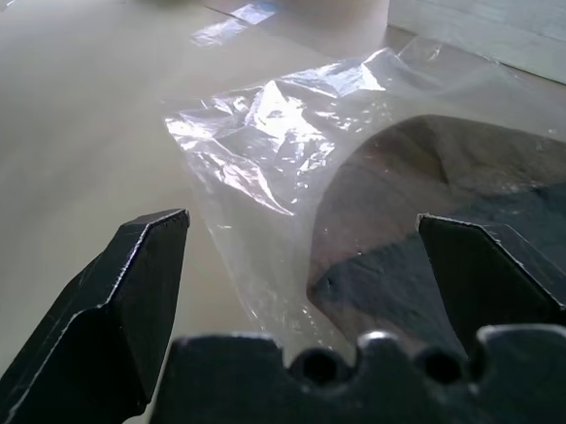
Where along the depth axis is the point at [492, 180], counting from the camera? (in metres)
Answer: Roughly 0.222 m from the viewpoint.
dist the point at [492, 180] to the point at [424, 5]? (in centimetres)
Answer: Looks like 17.9 cm.
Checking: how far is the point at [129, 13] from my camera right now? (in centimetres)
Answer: 38.6 cm from the camera.
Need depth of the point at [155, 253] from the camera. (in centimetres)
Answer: I'd say 7.5 cm.
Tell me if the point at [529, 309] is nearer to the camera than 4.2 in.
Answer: Yes.
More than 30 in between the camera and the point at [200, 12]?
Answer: No.
